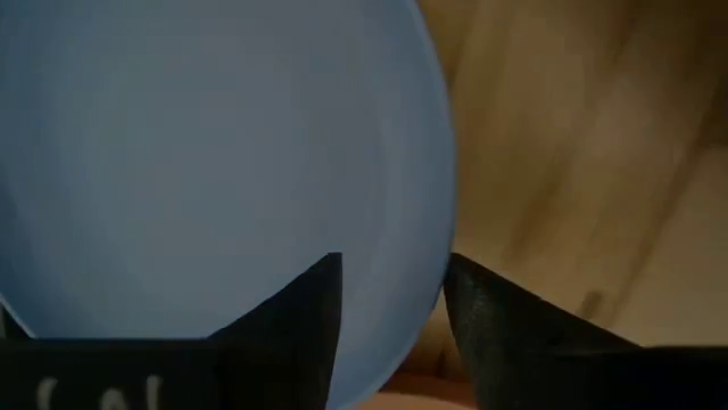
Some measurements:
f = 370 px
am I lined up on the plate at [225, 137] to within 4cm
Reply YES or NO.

NO

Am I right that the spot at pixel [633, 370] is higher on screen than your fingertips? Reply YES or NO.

NO

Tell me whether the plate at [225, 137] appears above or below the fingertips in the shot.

above

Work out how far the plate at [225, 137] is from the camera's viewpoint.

approximately 13.2cm

